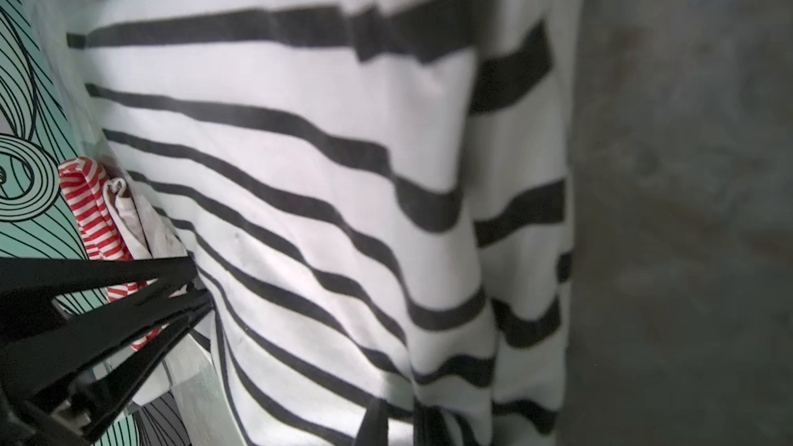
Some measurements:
[INFO] gripper tip distance to the striped cloth seen at (x=83, y=178): 14.7 inches
